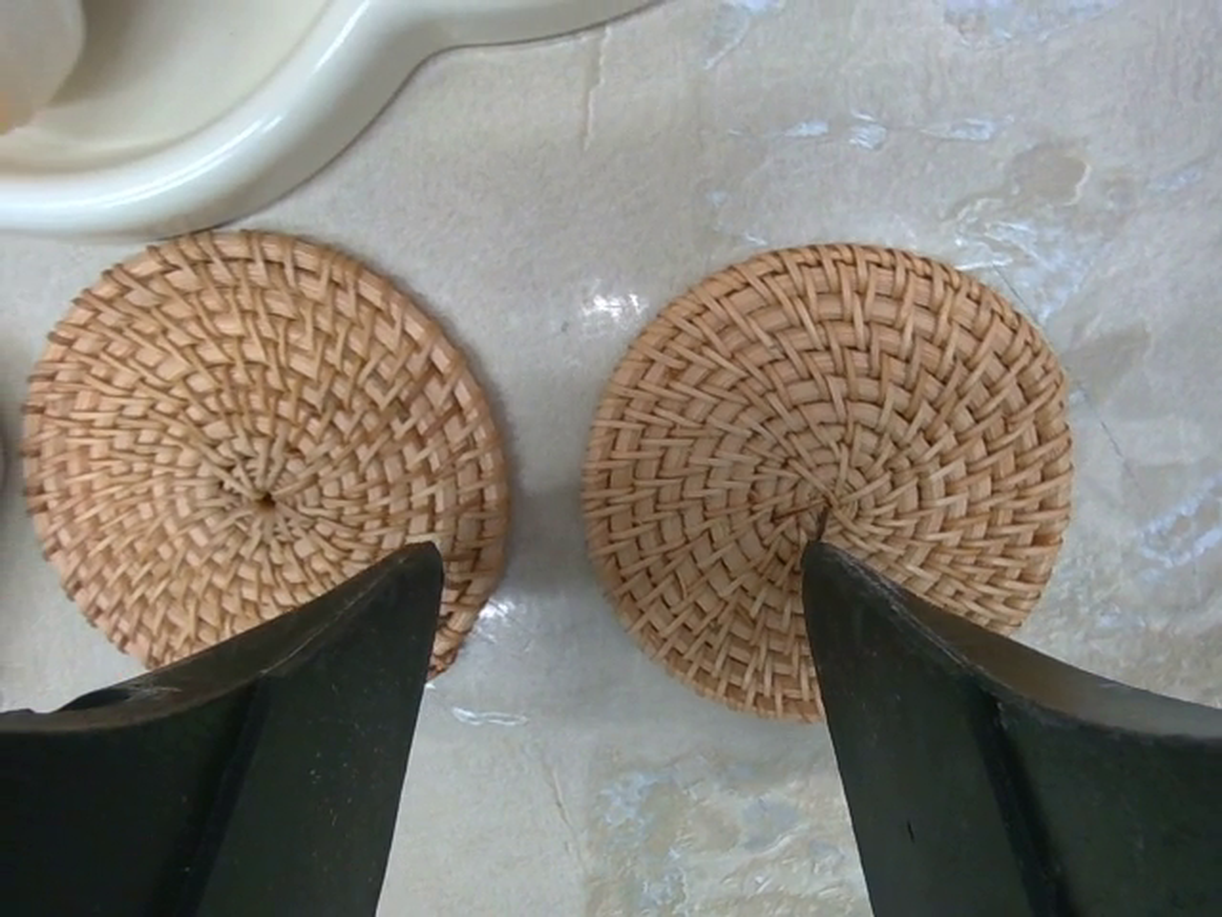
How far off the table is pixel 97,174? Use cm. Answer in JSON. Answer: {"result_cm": 1.6}
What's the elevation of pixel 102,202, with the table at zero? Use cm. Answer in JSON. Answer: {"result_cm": 1.6}
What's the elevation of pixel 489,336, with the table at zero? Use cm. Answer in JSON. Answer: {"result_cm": 0.0}
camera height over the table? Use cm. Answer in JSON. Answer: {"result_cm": 15.1}
